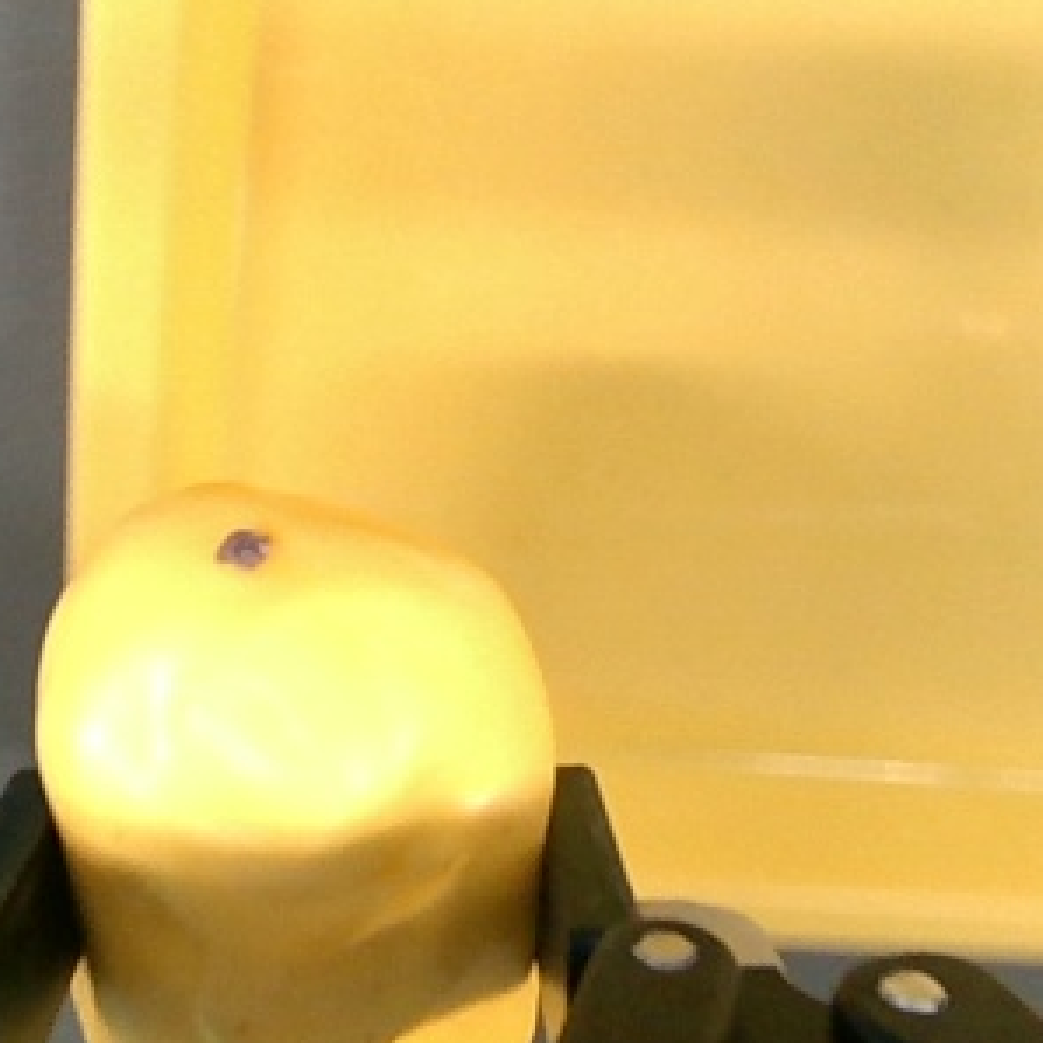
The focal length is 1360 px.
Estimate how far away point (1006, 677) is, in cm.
29.1
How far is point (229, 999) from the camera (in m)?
0.136
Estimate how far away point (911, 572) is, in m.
0.280
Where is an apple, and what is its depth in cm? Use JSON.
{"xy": [292, 701], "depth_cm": 12.8}
